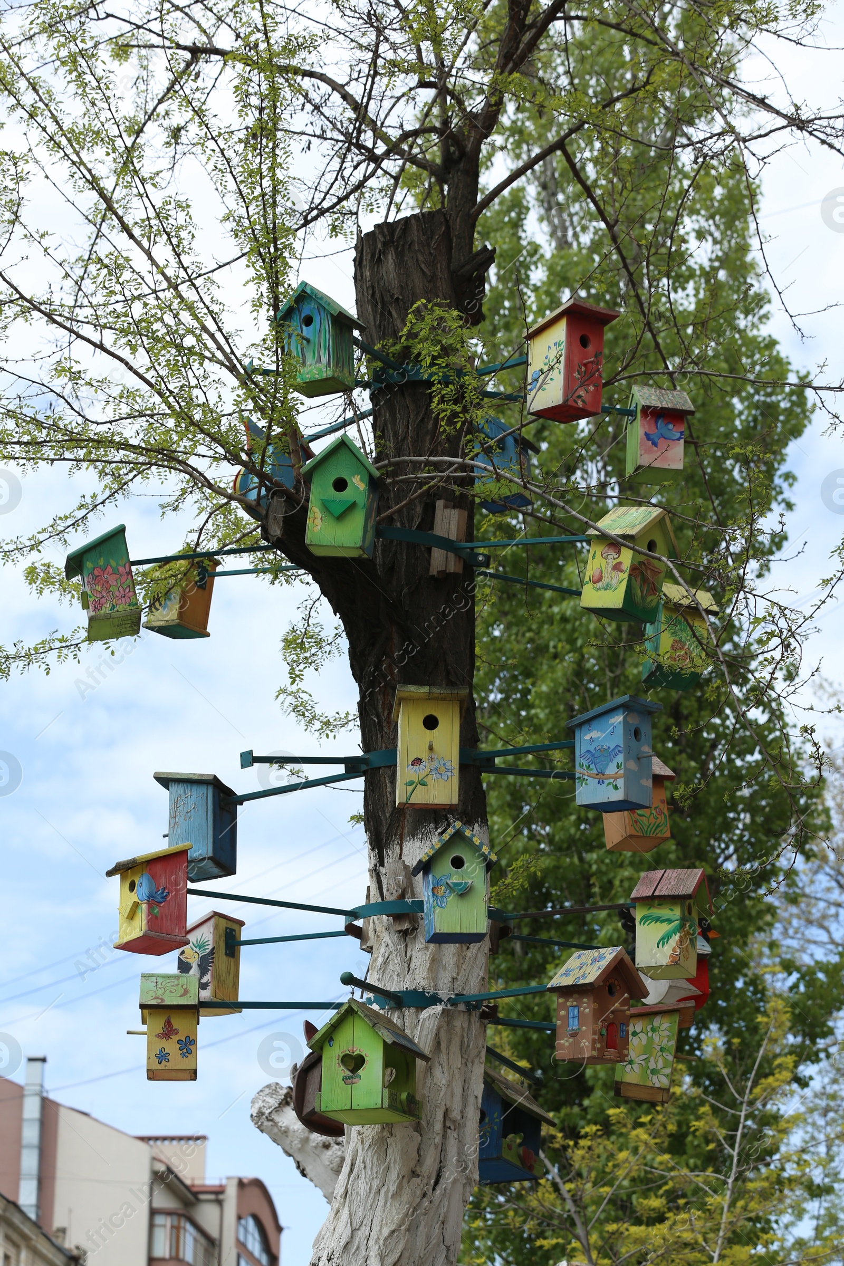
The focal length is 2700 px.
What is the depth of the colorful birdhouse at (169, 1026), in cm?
909.4
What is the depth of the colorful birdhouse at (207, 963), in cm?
960.2
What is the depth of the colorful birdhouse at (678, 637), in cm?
959.4
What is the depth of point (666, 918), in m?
9.477
